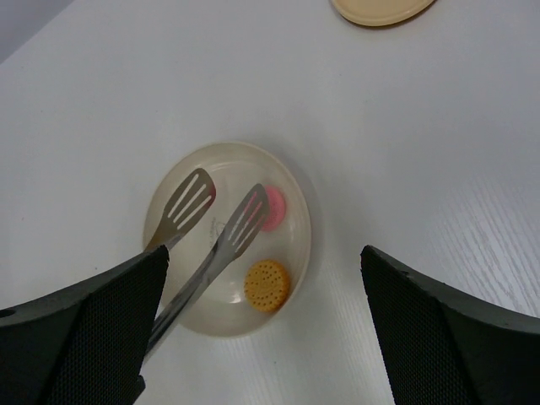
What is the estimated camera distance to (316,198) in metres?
0.321

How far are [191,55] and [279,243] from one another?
26.5cm

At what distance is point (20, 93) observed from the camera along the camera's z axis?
56.4 centimetres

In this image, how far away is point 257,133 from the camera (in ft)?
1.173

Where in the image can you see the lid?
[380,8]

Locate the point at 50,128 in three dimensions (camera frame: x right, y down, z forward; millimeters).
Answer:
(-346, -121, 514)

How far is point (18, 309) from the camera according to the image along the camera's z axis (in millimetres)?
80

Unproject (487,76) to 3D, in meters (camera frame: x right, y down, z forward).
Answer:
(0.182, -0.108, 0.274)

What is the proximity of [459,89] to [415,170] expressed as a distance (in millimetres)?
78

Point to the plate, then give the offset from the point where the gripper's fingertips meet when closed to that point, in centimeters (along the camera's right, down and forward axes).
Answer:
[299, 253], offset (3.2, 2.5, 16.1)

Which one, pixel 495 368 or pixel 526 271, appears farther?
pixel 526 271

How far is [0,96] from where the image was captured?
58.9 cm

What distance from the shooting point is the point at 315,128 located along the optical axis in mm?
331

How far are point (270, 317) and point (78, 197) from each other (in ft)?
1.107

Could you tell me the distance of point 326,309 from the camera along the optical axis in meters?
0.303

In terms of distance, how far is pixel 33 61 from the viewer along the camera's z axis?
0.561m

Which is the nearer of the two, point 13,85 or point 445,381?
point 445,381

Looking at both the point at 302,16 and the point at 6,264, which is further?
the point at 6,264

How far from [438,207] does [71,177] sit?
477 millimetres
